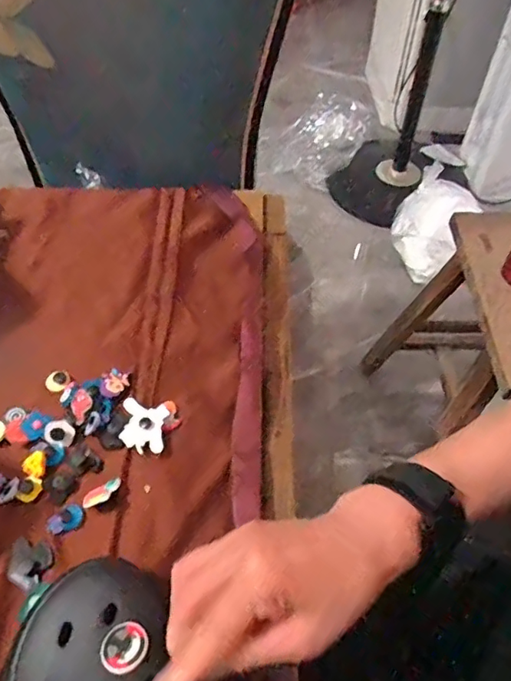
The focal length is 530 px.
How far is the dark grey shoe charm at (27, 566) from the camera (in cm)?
38.1
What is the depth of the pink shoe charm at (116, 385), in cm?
47.1
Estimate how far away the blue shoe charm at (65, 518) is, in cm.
40.0
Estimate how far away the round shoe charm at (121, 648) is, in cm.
29.3
